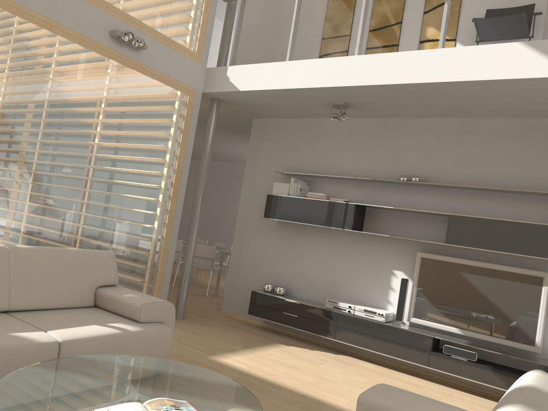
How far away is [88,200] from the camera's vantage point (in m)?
4.53

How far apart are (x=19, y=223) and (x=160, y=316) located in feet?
5.11

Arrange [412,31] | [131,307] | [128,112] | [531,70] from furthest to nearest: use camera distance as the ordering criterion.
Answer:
[412,31] > [128,112] > [531,70] > [131,307]

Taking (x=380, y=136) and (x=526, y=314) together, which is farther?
(x=380, y=136)

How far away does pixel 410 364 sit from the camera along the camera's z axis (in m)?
4.96

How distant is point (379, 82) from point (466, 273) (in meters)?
2.06

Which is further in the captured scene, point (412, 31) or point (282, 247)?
point (282, 247)

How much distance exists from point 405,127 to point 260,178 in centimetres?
202

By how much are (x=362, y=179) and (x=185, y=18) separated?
8.74ft

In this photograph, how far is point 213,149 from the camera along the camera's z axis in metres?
10.00

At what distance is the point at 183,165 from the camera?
5494 millimetres

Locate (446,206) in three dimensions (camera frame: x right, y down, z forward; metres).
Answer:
(1.80, 0.01, 4.97)

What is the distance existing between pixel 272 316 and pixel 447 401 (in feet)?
7.13

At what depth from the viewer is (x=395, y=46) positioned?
217 inches

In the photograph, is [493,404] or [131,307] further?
[493,404]

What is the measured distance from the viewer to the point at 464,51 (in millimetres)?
3979

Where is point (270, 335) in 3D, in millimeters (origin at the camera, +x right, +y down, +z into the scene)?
(-41, 1527, 5584)

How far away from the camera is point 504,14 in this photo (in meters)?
4.79

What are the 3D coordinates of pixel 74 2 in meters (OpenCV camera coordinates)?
(-1.77, -1.80, 4.21)

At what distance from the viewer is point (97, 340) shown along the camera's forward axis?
9.55ft

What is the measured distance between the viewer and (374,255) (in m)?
5.33

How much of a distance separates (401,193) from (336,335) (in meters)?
1.71

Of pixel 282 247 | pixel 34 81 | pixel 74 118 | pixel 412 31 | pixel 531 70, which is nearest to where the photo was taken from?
pixel 531 70
